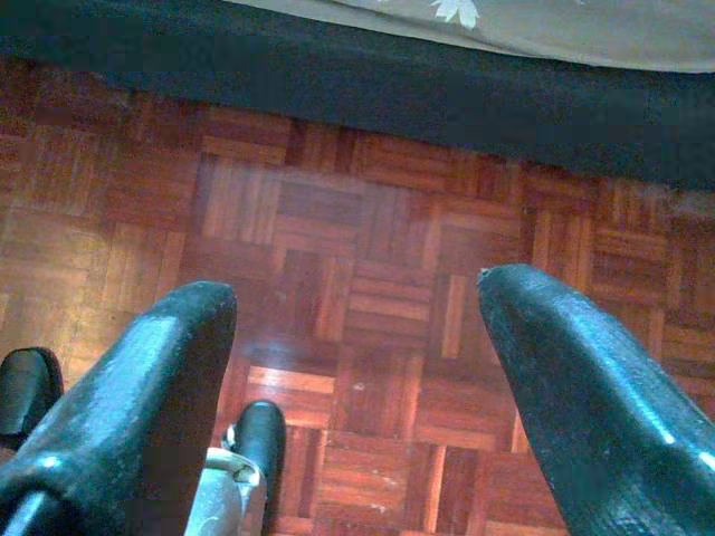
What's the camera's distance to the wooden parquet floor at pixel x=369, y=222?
703 millimetres
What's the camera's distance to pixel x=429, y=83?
523 millimetres
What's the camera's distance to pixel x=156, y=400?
61 millimetres
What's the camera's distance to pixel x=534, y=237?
729 millimetres
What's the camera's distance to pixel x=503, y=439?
691 millimetres
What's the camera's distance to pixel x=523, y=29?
452 millimetres
